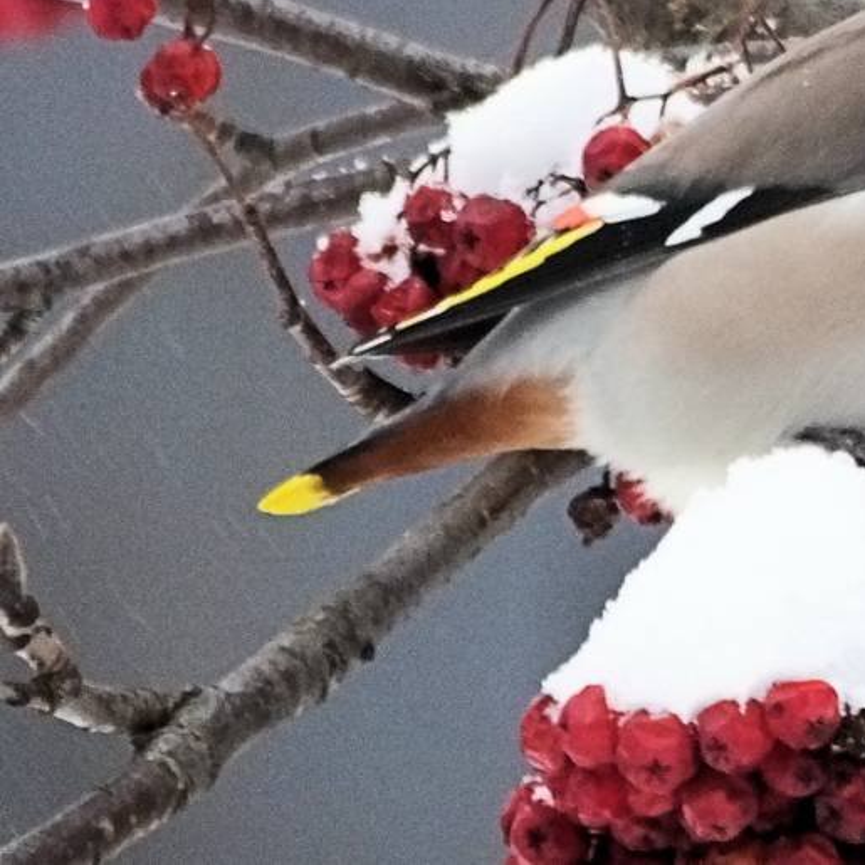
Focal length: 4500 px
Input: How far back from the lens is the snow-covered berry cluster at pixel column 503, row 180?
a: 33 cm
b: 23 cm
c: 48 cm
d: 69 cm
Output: d: 69 cm
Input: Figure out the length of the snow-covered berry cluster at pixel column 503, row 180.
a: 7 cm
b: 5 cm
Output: a: 7 cm
